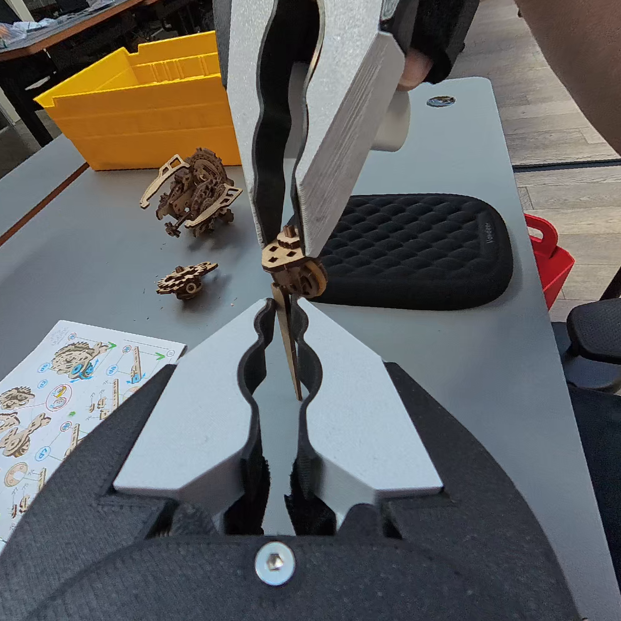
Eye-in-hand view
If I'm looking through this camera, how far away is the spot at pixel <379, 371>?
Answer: 9.3 centimeters
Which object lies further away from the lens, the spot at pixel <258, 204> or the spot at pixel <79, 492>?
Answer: The spot at pixel <258, 204>
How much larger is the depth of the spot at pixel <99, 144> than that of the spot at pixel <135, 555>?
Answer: 41.8 centimeters
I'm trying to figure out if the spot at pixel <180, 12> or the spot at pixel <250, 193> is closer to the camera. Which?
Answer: The spot at pixel <250, 193>
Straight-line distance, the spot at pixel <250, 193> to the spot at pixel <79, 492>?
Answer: 11.0 centimeters
